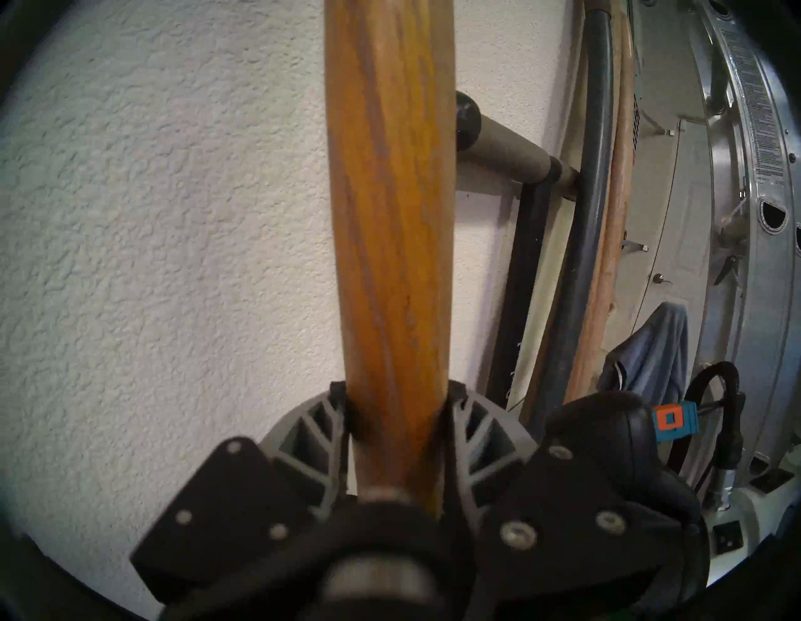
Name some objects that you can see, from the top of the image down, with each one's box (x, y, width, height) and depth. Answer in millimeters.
1. black pole: [521, 3, 93, 438], 311 mm
2. black pole: [486, 158, 75, 250], 276 mm
3. blue-gray cloth: [596, 302, 93, 104], 748 mm

